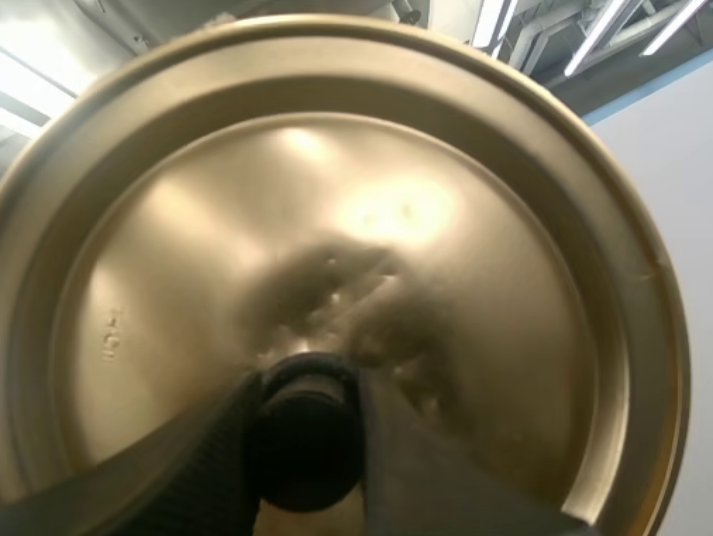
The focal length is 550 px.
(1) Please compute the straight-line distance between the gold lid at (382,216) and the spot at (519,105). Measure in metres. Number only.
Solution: 0.041
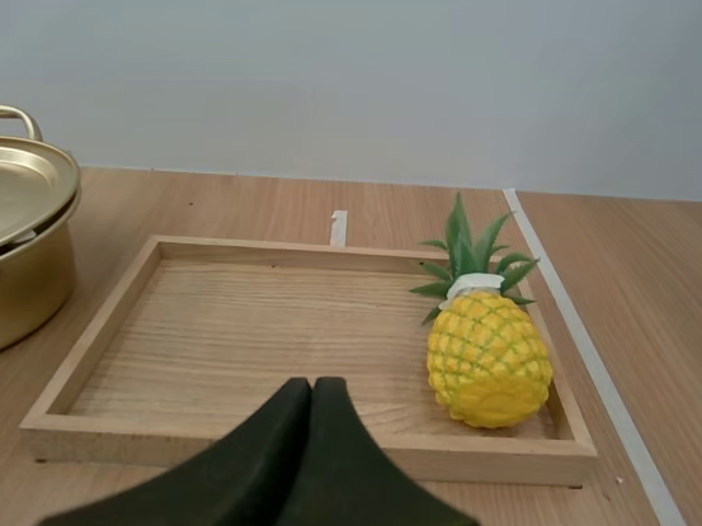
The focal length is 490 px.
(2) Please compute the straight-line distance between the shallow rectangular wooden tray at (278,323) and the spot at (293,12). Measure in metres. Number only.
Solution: 0.260
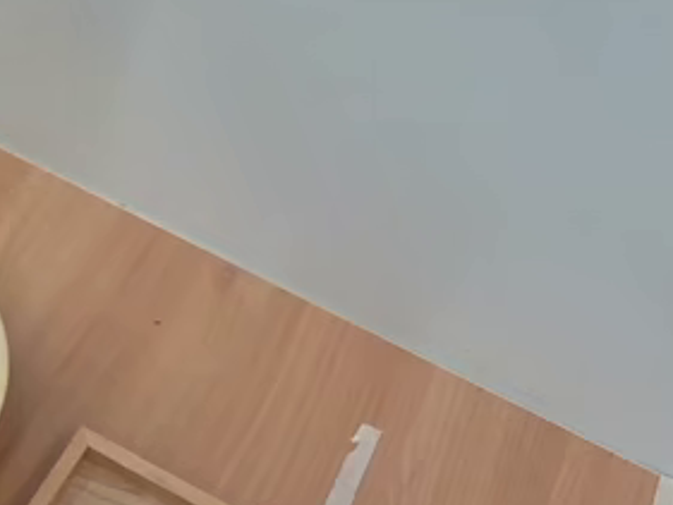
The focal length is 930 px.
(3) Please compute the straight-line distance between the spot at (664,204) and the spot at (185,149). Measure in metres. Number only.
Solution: 0.234
